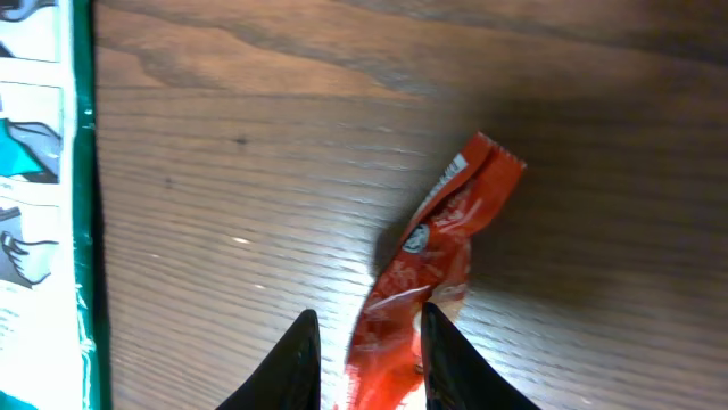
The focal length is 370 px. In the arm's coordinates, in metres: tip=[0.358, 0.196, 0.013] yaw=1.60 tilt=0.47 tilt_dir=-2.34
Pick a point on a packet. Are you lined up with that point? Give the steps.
Packet: at (423, 277)
Where the gripper would land: (361, 337)
Offset right in the image ≈ 0.015 m
Offset up in the image ≈ 0.017 m
Image right, in the arm's axes = (cos(yaw), sin(yaw)) = (cos(1.60), sin(1.60)) = (-0.029, 1.000)
Image up, in the arm's axes = (-sin(yaw), cos(yaw)) = (-1.000, -0.029)
Move = offset right × image right + offset up × image up = 0.015 × (-0.029, 1.000) + 0.017 × (-1.000, -0.029) = (-0.017, 0.015) m
Target = tip + move = (0.358, 0.196) + (-0.017, 0.015) = (0.341, 0.211) m
Distance to move = √((-0.017)² + 0.015²) = 0.023 m
Lined up (within 0.02 m)? 0.023 ≥ 0.02, so no
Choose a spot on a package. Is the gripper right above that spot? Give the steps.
Package: at (49, 366)
Where the gripper would land: (361, 337)
Offset right in the image ≈ -0.151 m
Offset up in the image ≈ -0.045 m
Image right, in the arm's axes = (cos(yaw), sin(yaw)) = (cos(1.60), sin(1.60)) = (-0.029, 1.000)
Image up, in the arm's axes = (-sin(yaw), cos(yaw)) = (-1.000, -0.029)
Move = offset right × image right + offset up × image up = -0.151 × (-0.029, 1.000) + (-0.045) × (-1.000, -0.029) = (0.049, -0.150) m
Target = tip + move = (0.358, 0.196) + (0.049, -0.150) = (0.407, 0.046) m
Distance to move = √(0.049² + (-0.150)²) = 0.158 m
Lined up (within 0.02 m)? 0.158 ≥ 0.02, so no
